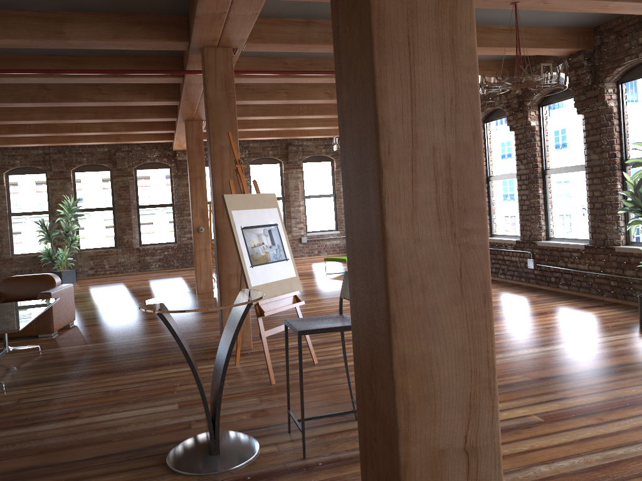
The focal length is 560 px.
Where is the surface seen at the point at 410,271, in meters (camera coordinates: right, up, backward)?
(0.22, -0.14, -1.36)

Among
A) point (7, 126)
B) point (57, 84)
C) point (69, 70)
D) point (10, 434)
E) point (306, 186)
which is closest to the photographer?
point (10, 434)

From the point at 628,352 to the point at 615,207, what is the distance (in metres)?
2.66

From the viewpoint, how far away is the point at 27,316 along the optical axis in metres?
5.19

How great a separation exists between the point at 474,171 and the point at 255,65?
6166 mm

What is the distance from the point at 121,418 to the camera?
395 centimetres

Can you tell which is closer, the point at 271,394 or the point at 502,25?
the point at 271,394

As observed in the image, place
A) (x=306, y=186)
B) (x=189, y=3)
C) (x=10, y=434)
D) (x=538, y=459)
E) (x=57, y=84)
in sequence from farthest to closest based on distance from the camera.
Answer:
(x=306, y=186) > (x=57, y=84) > (x=189, y=3) > (x=10, y=434) > (x=538, y=459)

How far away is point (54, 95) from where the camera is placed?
785 cm

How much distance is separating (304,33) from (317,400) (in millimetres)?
3720

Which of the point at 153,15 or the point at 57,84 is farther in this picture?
the point at 57,84

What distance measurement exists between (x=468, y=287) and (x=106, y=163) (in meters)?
13.8

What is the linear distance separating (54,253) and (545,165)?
35.6 ft

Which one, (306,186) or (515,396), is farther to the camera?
(306,186)

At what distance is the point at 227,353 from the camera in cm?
311

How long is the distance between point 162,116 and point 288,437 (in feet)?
24.3

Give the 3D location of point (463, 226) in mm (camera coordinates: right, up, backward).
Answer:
(359, -29, -1396)

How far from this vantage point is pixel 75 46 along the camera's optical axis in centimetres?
541

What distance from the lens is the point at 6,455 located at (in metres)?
3.43

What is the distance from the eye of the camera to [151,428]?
3.72 metres

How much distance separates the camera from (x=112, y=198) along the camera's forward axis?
14.1 m

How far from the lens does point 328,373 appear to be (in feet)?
15.4

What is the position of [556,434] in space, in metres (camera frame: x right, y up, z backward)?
(1.37, -1.28, -3.22)
